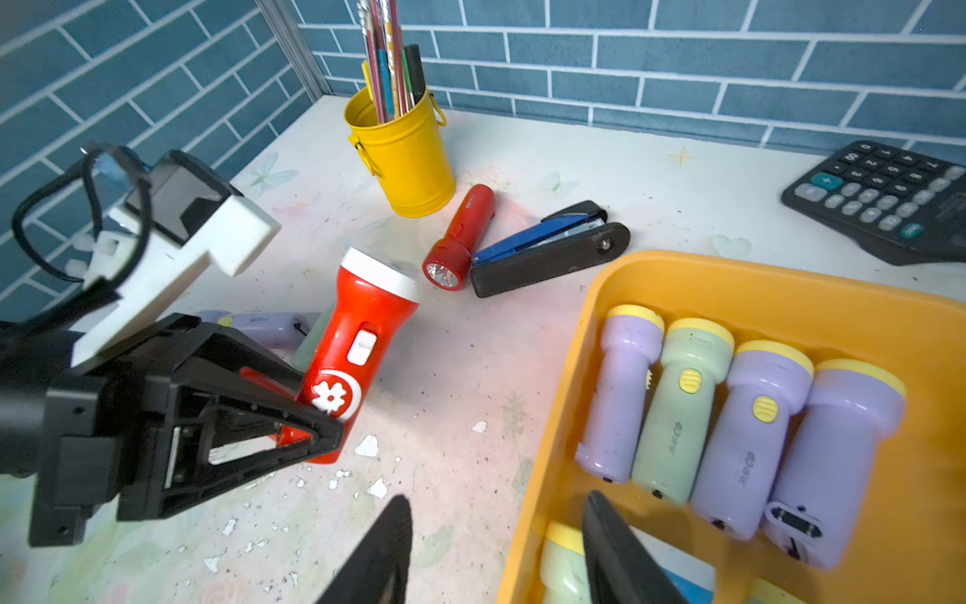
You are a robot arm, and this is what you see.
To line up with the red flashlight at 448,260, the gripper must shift left.
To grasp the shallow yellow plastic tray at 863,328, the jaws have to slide right.
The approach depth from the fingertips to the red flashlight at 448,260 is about 26.3 centimeters.
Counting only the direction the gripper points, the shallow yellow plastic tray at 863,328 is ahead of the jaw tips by 13.9 centimeters.
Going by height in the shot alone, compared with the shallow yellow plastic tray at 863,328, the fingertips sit lower.
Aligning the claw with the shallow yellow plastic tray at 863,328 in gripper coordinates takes 25.1 centimeters right and 2.2 centimeters down.
